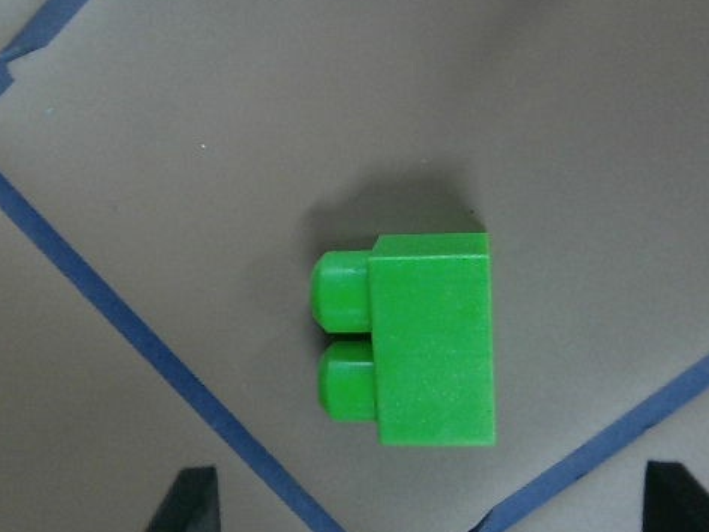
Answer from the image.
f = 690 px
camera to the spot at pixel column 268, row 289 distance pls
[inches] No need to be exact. about 10 inches
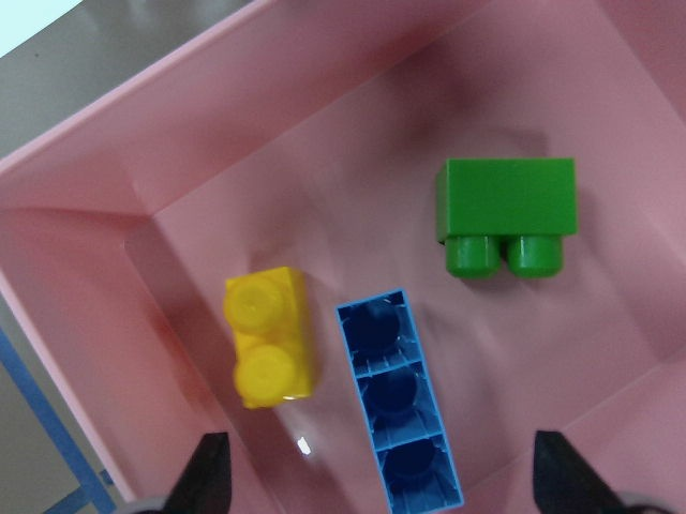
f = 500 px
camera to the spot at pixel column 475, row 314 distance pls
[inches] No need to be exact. about 11 inches
